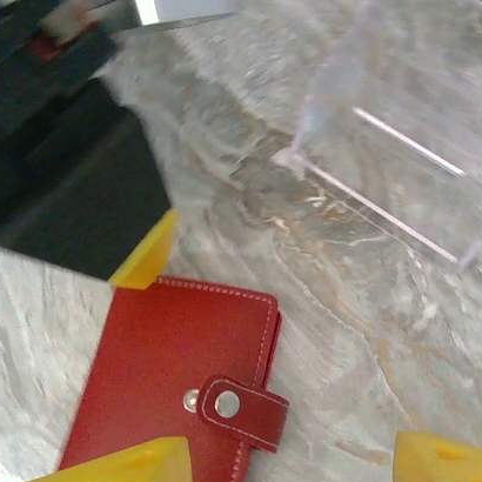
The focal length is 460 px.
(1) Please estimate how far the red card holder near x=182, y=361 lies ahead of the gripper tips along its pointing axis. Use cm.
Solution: 9.4 cm.
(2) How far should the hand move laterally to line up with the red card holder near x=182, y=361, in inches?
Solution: Left: 1.8 in.
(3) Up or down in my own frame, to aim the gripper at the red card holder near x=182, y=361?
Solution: Down.
